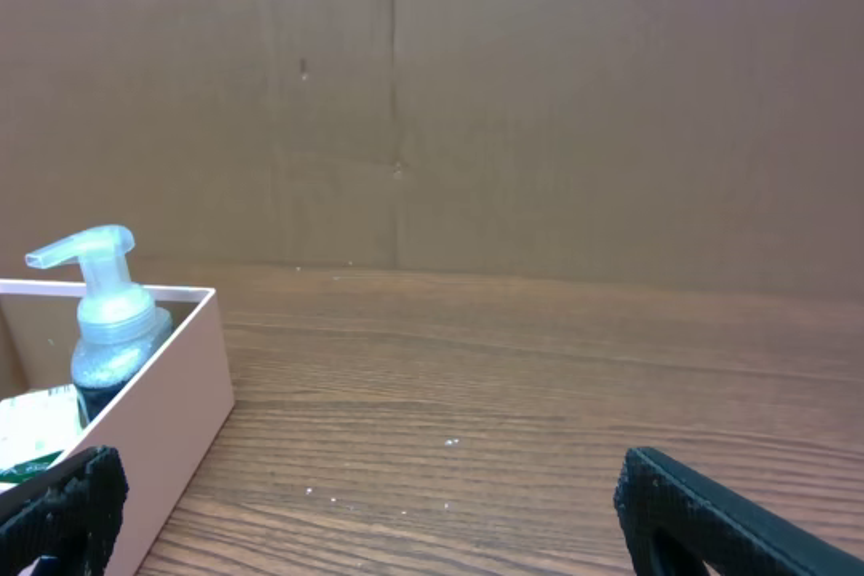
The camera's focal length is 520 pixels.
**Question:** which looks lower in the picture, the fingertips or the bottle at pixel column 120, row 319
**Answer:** the fingertips

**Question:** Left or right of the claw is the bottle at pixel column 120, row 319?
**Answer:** left

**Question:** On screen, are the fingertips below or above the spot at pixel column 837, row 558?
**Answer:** above

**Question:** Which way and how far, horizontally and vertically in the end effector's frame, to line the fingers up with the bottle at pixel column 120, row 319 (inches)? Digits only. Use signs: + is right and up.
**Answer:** [-5.6, -2.8]

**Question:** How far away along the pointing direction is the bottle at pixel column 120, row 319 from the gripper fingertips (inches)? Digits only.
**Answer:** 7.5

